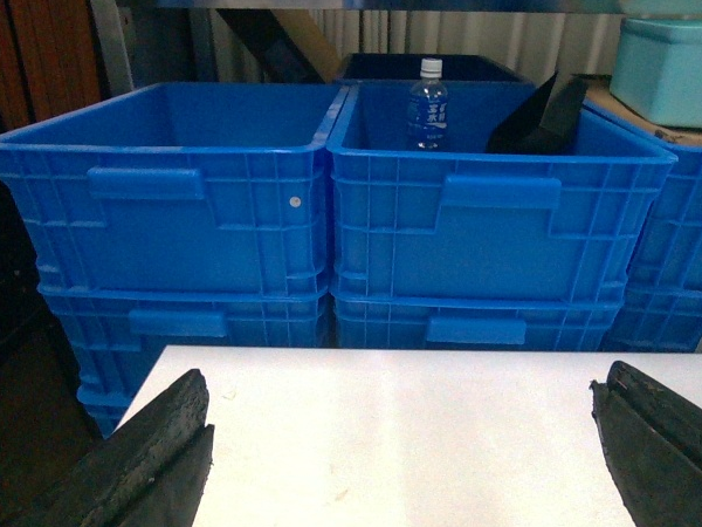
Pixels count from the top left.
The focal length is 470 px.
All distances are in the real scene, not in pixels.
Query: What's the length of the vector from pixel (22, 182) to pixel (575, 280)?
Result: 54.0 cm.
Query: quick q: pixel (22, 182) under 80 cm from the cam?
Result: Yes.
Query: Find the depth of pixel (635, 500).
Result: 8.5 cm.
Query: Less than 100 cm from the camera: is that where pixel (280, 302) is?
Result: Yes.
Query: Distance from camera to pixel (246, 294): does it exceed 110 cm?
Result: No.
